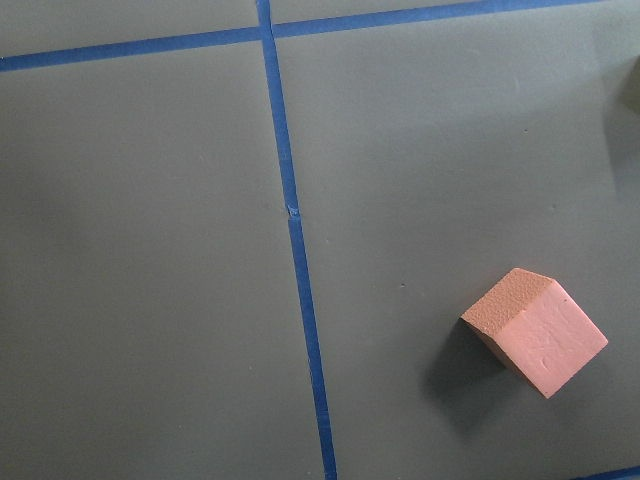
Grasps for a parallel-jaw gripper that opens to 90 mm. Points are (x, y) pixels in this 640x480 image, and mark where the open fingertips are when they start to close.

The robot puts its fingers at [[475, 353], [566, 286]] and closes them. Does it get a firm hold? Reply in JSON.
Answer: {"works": true}

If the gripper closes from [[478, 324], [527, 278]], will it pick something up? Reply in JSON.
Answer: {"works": false, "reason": "too_narrow"}

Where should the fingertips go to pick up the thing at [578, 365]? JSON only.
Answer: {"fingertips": [[487, 365], [568, 291]]}

